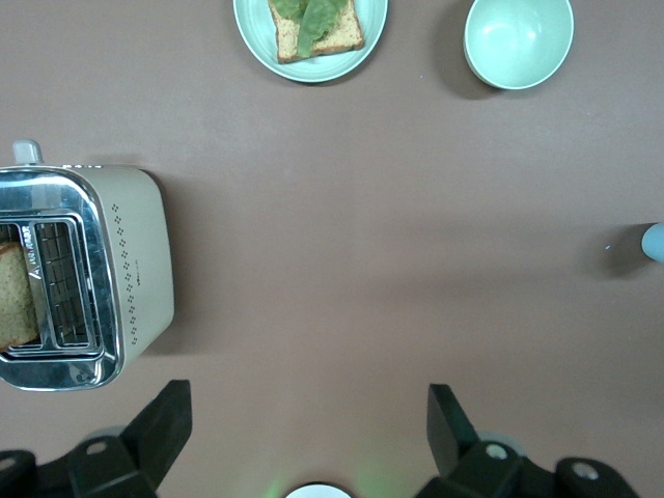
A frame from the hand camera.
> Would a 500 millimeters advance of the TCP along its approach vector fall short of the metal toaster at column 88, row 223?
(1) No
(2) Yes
1
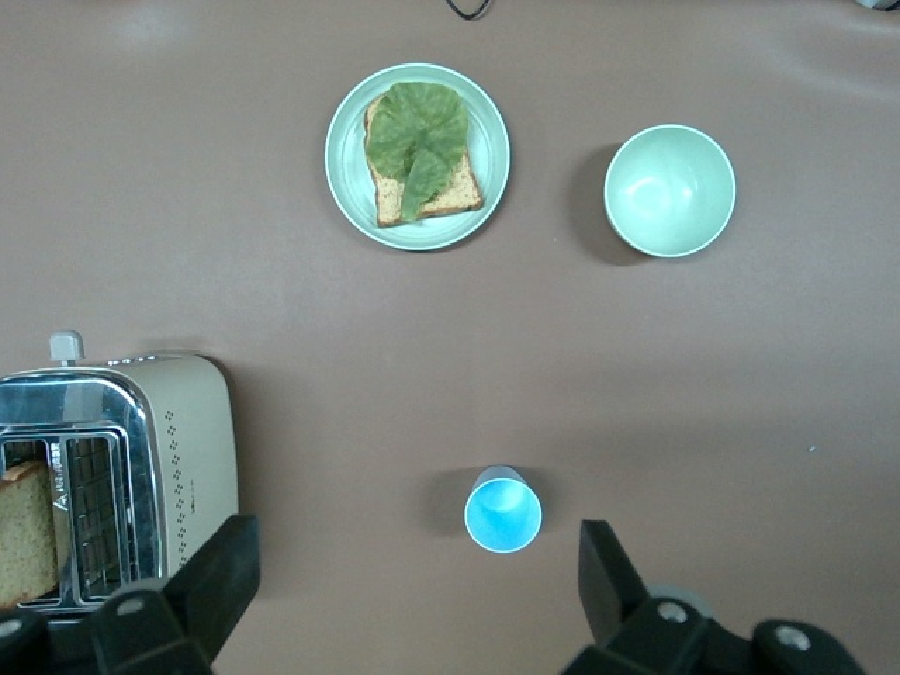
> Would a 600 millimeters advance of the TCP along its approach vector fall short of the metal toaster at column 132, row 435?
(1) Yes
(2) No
2
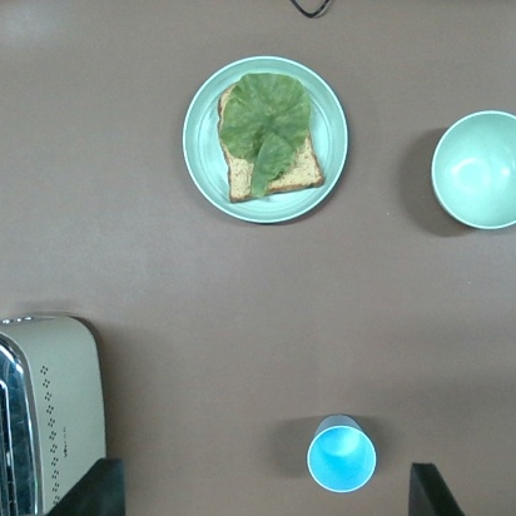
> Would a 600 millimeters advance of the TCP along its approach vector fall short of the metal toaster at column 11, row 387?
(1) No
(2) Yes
1
